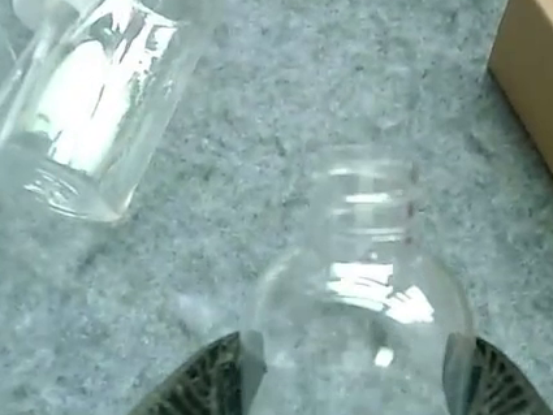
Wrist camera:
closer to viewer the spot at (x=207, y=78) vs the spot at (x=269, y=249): spot at (x=269, y=249)
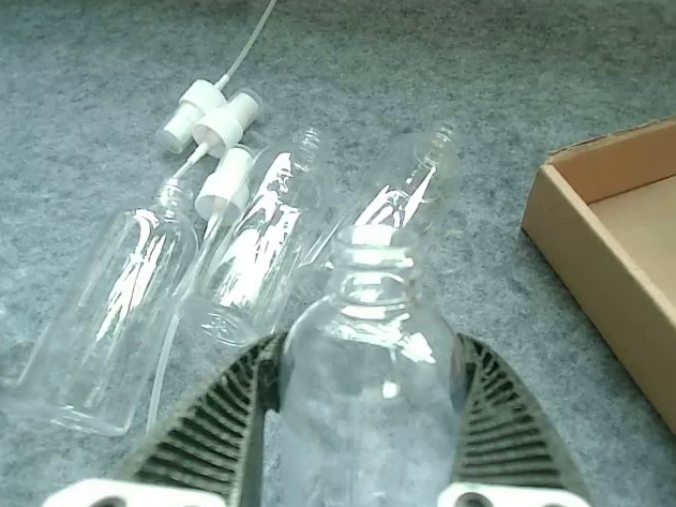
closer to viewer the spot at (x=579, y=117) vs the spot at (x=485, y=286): spot at (x=485, y=286)
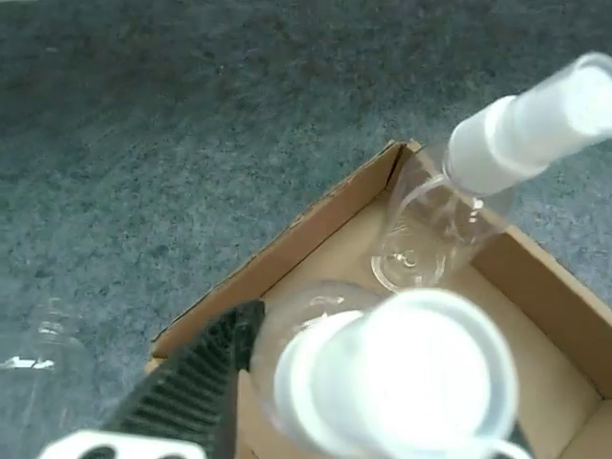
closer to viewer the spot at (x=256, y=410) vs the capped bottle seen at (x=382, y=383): capped bottle seen at (x=382, y=383)
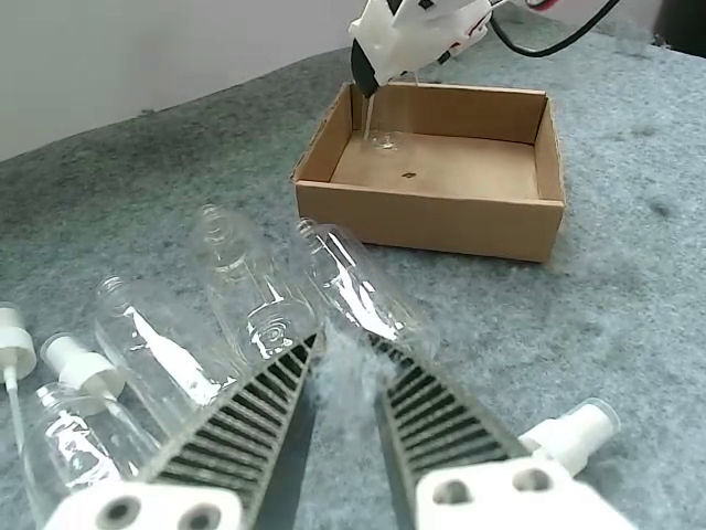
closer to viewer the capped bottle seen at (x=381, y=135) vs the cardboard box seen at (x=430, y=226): cardboard box
